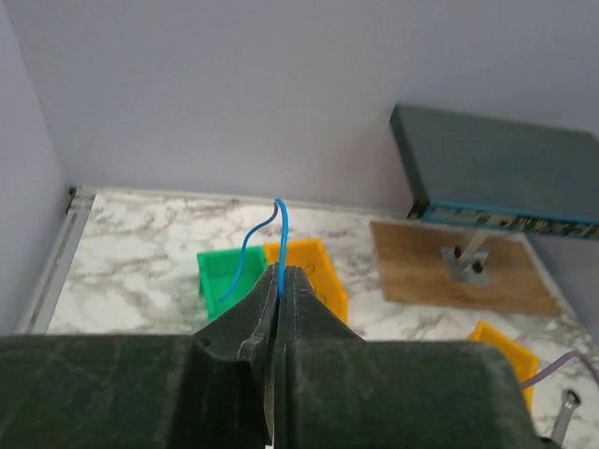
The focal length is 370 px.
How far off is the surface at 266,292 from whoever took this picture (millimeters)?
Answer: Estimated at 109 millimeters.
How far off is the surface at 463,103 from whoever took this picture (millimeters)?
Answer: Estimated at 741 millimeters.
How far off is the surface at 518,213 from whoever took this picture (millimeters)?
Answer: Estimated at 548 millimeters.
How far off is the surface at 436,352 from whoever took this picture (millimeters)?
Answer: Estimated at 32 millimeters.
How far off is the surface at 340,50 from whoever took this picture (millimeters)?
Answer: Estimated at 634 millimeters.
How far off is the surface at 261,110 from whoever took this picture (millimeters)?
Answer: Estimated at 710 millimeters.
